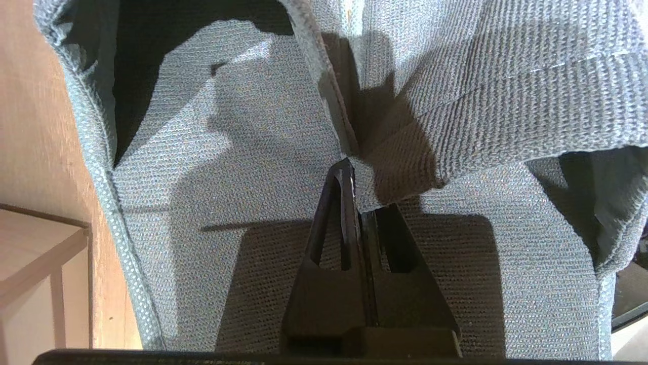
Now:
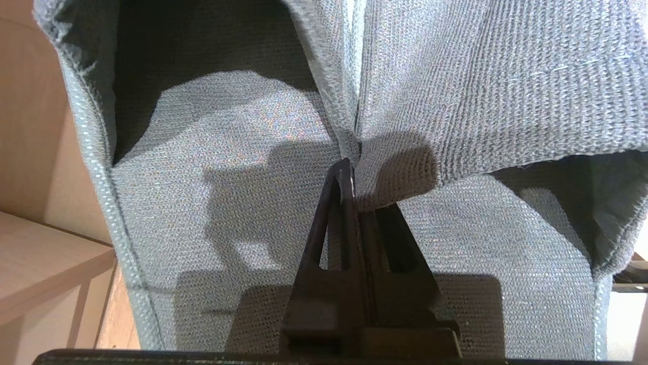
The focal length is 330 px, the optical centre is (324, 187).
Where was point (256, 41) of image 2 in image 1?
out of view
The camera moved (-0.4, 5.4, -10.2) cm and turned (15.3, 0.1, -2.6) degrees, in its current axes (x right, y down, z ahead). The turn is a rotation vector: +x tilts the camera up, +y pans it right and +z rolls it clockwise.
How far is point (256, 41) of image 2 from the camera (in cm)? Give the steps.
Match in image 1: out of view, so can't triangulate
Estimated depth ≈ 16.6 cm
